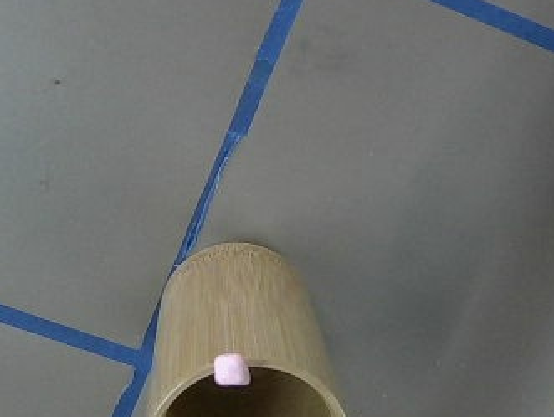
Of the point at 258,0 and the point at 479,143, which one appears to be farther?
the point at 479,143

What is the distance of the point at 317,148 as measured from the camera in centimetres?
40.0

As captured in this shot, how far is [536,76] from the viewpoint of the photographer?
15.65 inches

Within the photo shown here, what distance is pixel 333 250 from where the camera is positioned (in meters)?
0.418

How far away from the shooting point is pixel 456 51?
15.38 inches

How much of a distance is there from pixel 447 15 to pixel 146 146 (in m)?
0.165

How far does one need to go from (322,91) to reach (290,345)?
0.460ft

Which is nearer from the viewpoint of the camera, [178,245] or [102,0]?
[102,0]

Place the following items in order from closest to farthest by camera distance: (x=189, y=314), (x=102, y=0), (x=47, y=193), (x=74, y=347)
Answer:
(x=189, y=314), (x=102, y=0), (x=47, y=193), (x=74, y=347)

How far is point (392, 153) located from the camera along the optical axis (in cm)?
40.4

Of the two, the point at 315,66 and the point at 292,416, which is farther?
the point at 315,66

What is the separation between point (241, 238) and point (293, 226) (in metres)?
0.028

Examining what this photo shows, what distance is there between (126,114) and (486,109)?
0.602ft

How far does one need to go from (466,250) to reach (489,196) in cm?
3.2

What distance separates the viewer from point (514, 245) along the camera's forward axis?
42.4 centimetres

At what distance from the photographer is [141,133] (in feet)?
1.283

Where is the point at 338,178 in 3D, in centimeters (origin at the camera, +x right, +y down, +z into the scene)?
(3.2, -1.6, 40.6)

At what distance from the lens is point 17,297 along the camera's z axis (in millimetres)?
412

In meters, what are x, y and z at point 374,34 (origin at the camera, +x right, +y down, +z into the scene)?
(0.048, -0.087, 0.385)

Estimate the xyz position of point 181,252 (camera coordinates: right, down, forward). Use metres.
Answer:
(-0.050, 0.023, 0.411)

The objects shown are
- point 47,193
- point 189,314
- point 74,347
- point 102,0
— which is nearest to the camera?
point 189,314

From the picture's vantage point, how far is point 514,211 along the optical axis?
41.9cm

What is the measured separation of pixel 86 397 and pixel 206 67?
0.194 metres
